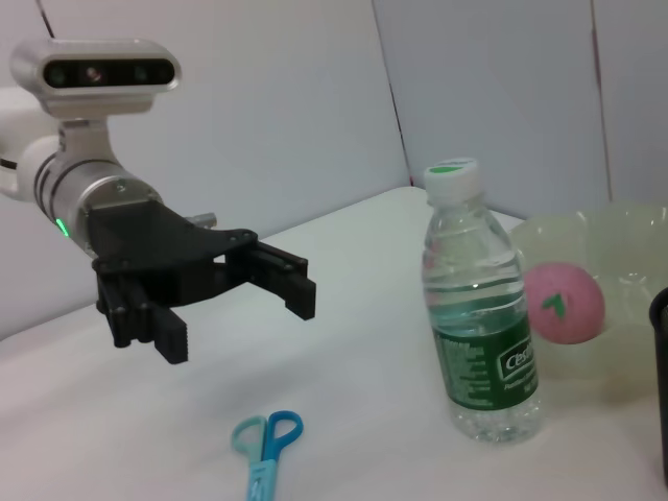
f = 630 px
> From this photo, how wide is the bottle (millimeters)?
56 mm.
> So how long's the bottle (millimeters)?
179 mm.
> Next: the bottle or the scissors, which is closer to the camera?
The bottle.
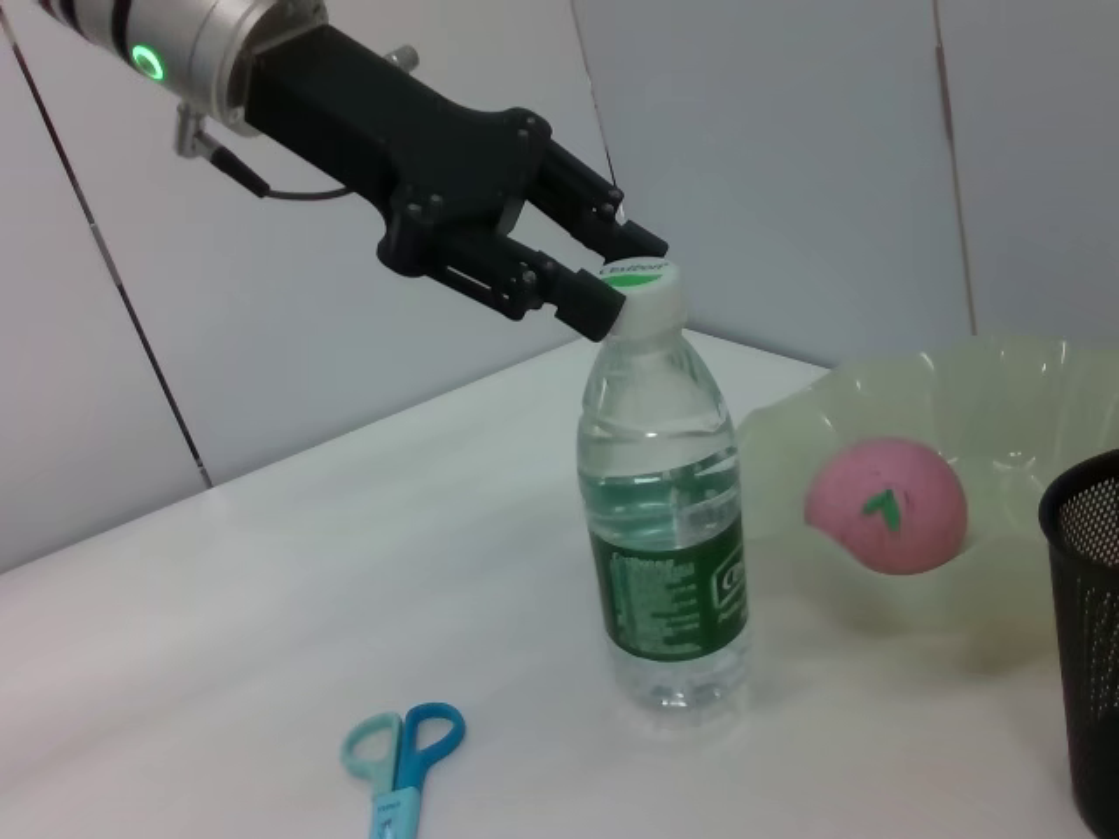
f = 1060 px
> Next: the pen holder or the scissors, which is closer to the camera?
The pen holder.
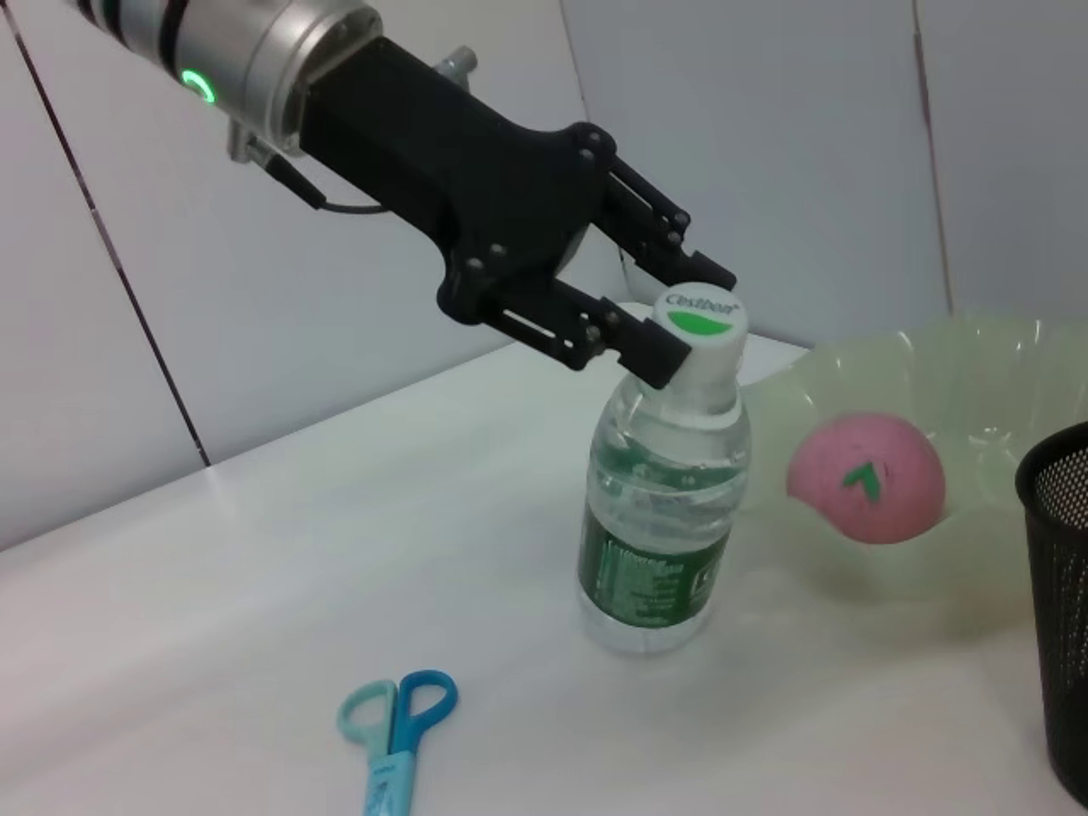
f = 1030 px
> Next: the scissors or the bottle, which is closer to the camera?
The bottle.
